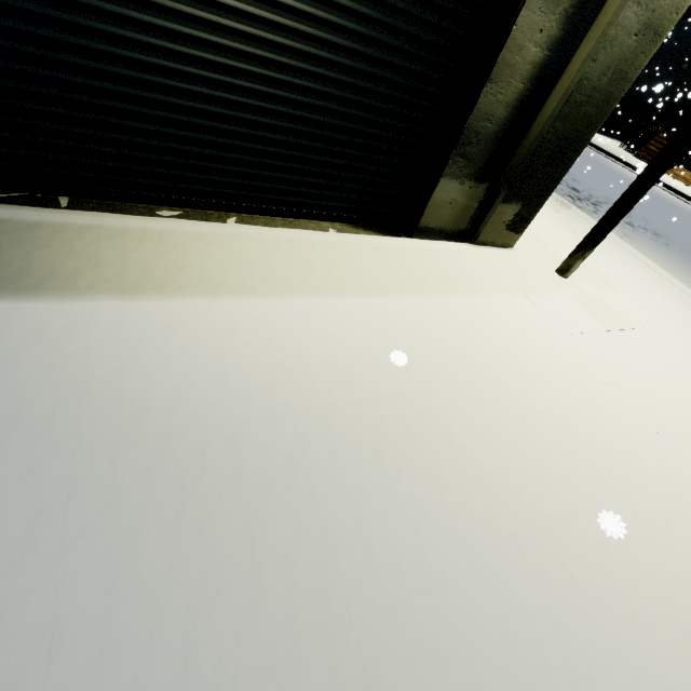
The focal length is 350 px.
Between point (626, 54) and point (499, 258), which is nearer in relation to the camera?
point (626, 54)

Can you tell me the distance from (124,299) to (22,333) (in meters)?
0.66

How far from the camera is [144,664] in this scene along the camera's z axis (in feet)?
4.83

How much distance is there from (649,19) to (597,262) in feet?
12.8

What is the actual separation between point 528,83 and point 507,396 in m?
3.65

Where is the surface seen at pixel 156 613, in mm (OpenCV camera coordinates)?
(-867, 1228, 1581)

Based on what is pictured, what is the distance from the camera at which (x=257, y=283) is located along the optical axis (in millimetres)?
3312

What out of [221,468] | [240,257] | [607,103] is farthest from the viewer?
[607,103]

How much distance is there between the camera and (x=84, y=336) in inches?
94.5

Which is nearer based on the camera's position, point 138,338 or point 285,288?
point 138,338

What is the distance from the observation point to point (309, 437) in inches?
94.4

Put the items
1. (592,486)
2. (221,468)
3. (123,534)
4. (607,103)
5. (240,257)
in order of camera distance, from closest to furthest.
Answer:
(123,534), (221,468), (592,486), (240,257), (607,103)

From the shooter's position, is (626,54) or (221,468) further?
(626,54)

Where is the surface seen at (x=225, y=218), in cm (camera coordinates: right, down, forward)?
(-145, -153, 416)

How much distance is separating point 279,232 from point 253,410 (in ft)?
7.92

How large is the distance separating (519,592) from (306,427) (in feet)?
5.48

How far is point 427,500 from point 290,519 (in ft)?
3.06

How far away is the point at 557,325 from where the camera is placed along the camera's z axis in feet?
14.8

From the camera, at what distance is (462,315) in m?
4.00

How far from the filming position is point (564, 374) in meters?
3.82

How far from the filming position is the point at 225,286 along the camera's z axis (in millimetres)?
3174

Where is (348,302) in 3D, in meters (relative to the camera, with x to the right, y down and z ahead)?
(0.03, -0.44, 3.54)

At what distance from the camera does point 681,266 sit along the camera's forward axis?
31.0 feet
